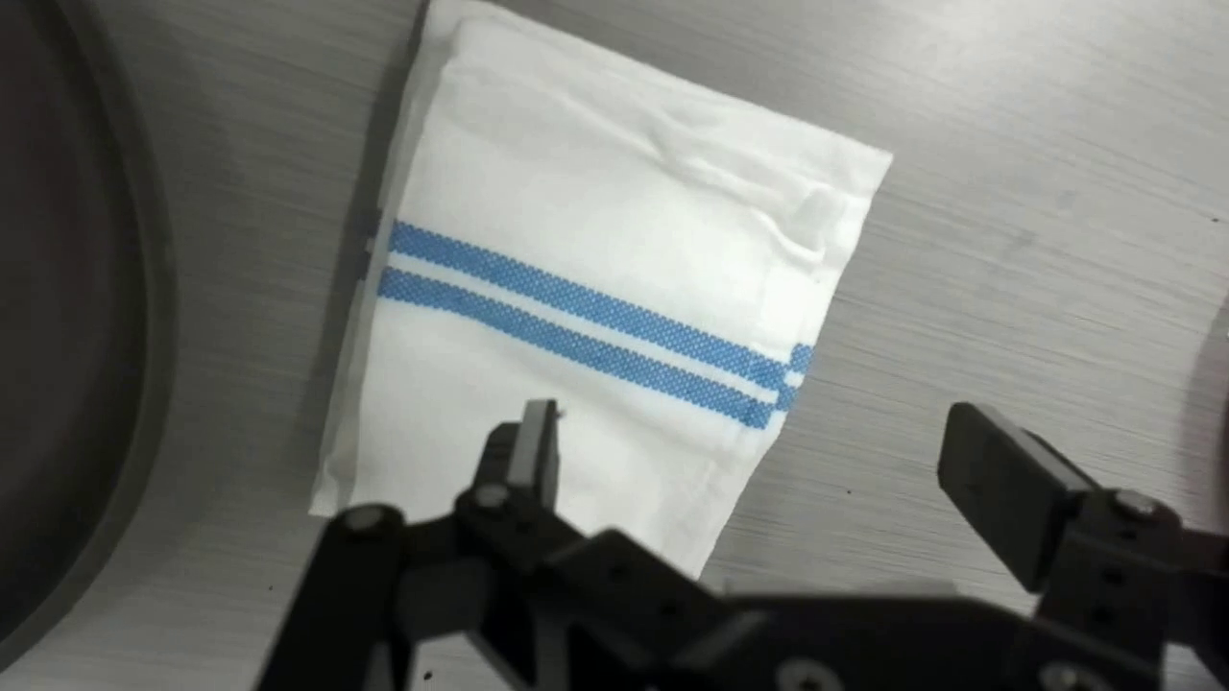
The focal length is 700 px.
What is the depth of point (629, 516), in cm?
26.4
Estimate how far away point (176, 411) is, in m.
0.239
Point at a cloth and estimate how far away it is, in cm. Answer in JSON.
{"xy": [614, 192], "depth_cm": 23.0}
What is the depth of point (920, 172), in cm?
25.5
